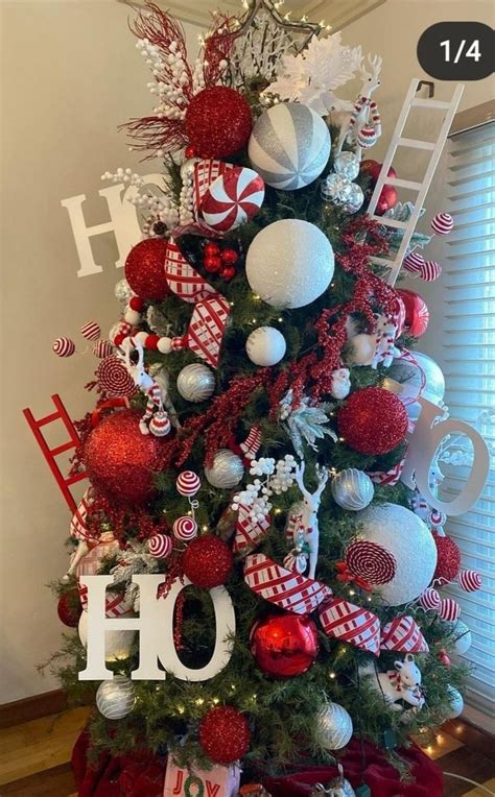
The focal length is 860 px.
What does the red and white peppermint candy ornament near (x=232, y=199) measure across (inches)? 6 inches
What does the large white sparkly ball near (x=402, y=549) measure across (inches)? 9 inches
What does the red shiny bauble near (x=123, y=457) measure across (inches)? 8 inches
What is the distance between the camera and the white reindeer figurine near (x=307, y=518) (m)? 1.85 meters
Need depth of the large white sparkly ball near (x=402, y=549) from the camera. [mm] 1877 millimeters
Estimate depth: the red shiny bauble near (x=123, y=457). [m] 1.90 meters
